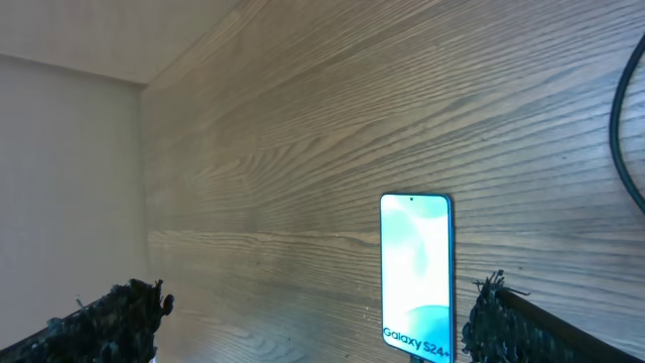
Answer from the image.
The horizontal offset in the image from the tool tip to the phone at pixel (417, 248) is 9.3 cm to the right.
